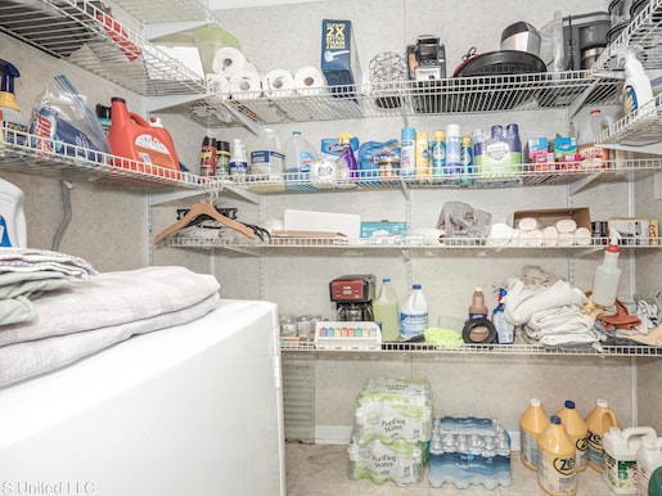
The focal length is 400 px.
Query: Given the detergent bottle at (142, 141) and the plastic bag at (67, 122), return the one closer to the camera.
Result: That would be the plastic bag.
Query: Given pixel (256, 199) and the cardboard box at (339, 57), return the one closer to the camera.
Result: That would be the cardboard box at (339, 57).
Query: Given the white plastic jug at (622, 456) and pixel (387, 369), return the one closer to the camera.
Result: That would be the white plastic jug at (622, 456).
Query: what is distance between the white plastic jug at (622, 456) and the detergent bottle at (142, 141)
Result: It's about 207 cm.
Query: Is the gap between the camera and the plastic bottle at (557, 460) smaller than 200 cm?
Result: Yep
Query: Please tell me the depth of pixel (440, 172) as seen from the camera.
Result: Approximately 162 cm.
